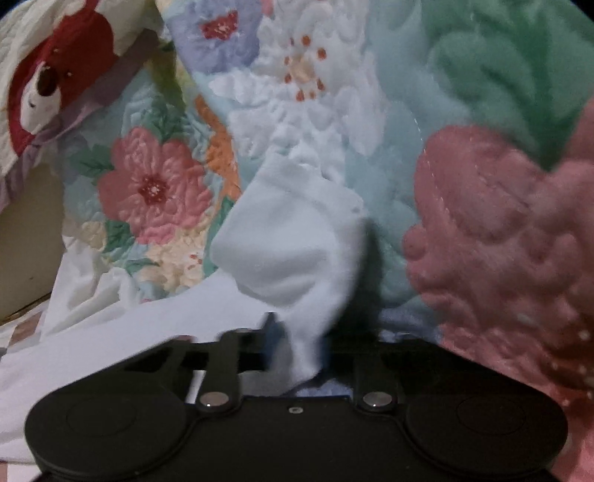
Estimate the distance between the camera and point (94, 118). Use mm.
Answer:
~259 mm.
Estimate, in the real 3D scene, the distance from point (155, 248) to point (167, 205). Use mm.
Answer:
~62 mm.
closer to camera: point (267, 358) or point (155, 248)?
Answer:
Point (267, 358).
